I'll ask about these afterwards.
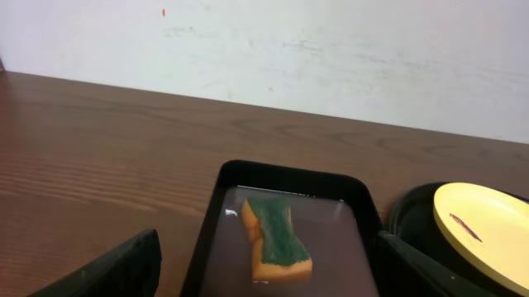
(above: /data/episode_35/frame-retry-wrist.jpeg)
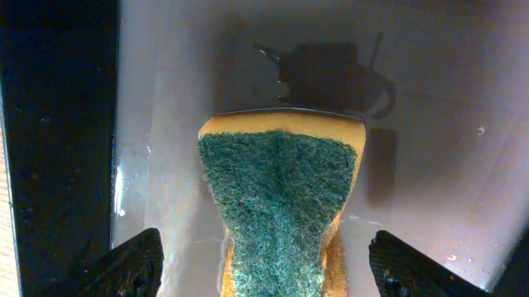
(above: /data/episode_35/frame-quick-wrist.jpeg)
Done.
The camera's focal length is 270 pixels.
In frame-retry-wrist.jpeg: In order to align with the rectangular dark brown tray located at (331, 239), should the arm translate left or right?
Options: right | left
right
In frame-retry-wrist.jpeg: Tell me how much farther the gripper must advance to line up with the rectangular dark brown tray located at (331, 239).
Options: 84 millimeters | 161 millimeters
161 millimeters
